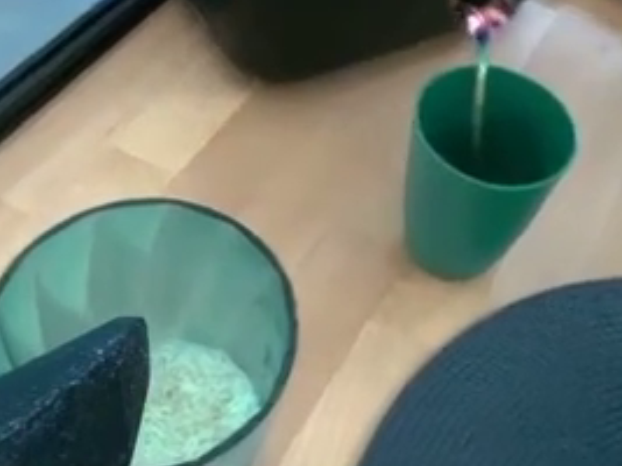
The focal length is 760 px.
pixel (x=338, y=453) distance to camera: 36.5 centimetres
pixel (x=532, y=373) depth: 39.0 centimetres
line length pixel (x=481, y=33) to pixel (x=96, y=192): 23.3 centimetres
pixel (x=26, y=418) z-depth: 7.5 centimetres
farthest of pixel (x=518, y=52) and pixel (x=96, y=192): Pixel (x=518, y=52)
camera range to pixel (x=516, y=252): 43.8 centimetres
